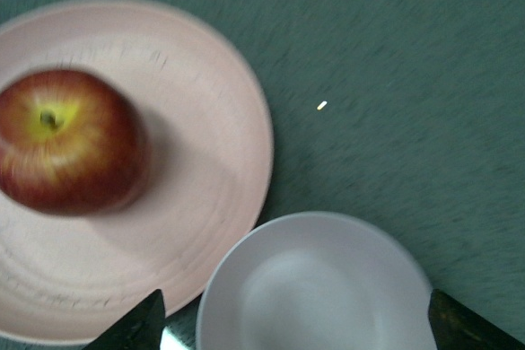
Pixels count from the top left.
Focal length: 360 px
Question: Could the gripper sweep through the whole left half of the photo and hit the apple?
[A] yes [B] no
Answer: [A] yes

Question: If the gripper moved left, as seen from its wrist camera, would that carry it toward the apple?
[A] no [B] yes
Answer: [B] yes

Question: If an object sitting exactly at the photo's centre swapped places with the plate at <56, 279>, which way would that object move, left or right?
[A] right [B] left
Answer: [B] left

